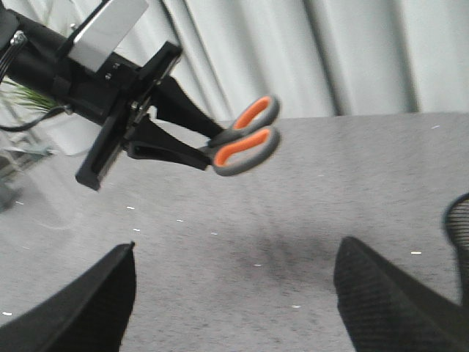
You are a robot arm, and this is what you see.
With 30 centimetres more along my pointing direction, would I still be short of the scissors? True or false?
False.
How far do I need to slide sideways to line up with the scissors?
Right 1.5 centimetres.
